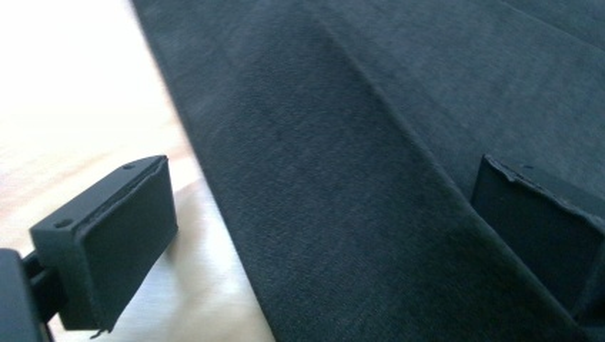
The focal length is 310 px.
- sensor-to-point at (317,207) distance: 9.7 cm.
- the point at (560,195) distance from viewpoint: 6.8 cm.
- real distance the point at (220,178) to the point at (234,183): 0.5 cm.
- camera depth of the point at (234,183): 9.8 cm.
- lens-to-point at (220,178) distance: 9.9 cm.
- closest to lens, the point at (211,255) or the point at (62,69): The point at (211,255).
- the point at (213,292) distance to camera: 10.1 cm.
